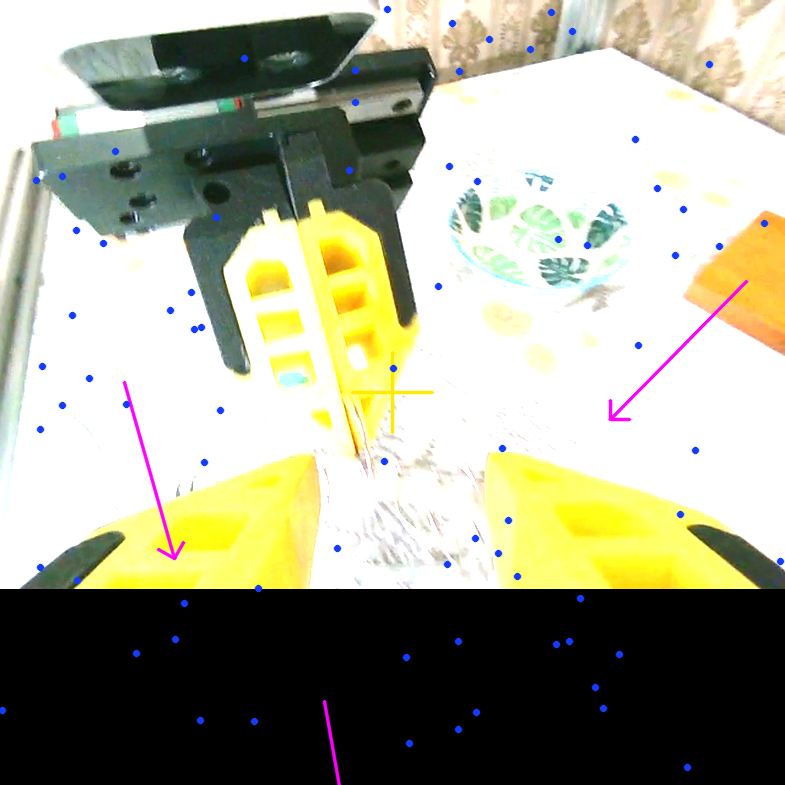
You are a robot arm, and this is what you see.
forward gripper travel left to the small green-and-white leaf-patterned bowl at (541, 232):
28.8 centimetres.
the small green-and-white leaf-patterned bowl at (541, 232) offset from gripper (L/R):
11.4 centimetres right.
